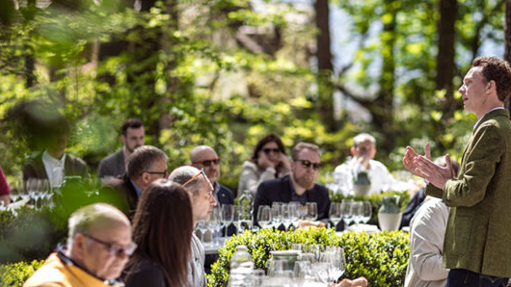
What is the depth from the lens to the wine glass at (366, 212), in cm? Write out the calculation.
Opposite edges: (366, 200), (365, 224)
True size parallel to the image plane ≈ 22.3 cm
Apparent size = √((366 - 365)² + (224 - 200)²) = 24 px
Focal length ≈ 810 px
Distance = focal length × true size / apparent size = 810 × 22.3 / 24 = 752.6 cm
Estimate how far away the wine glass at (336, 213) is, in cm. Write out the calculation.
Opposite edges: (334, 201), (336, 229)
True size parallel to the image plane ≈ 26.2 cm
Apparent size = √((336 - 334)² + (229 - 201)²) = 28 px
Distance = focal length × true size / apparent size = 810 × 26.2 / 28 = 757.9 cm
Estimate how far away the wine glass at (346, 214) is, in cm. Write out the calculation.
Opposite edges: (345, 199), (344, 230)
True size parallel to the image plane ≈ 28.5 cm
Apparent size = √((345 - 344)² + (230 - 199)²) = 31 px
Distance = focal length × true size / apparent size = 810 × 28.5 / 31 = 744.7 cm
